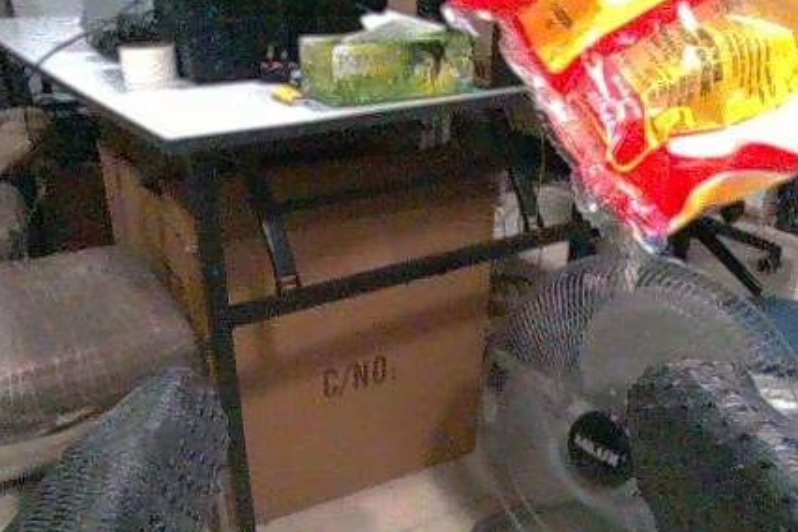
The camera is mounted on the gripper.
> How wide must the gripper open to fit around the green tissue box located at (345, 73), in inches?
2.6 in.
